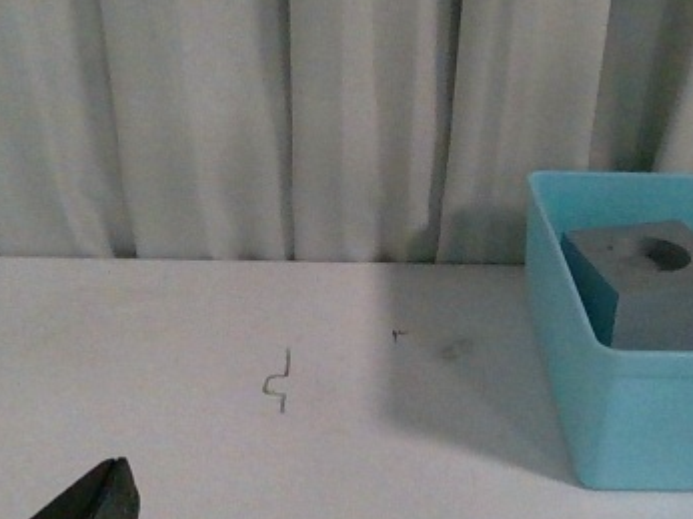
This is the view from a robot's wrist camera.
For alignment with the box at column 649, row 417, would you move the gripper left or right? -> right
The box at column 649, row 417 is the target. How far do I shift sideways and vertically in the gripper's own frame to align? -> right: 13.8 cm / down: 19.6 cm
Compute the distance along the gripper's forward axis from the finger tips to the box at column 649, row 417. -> 25.6 cm
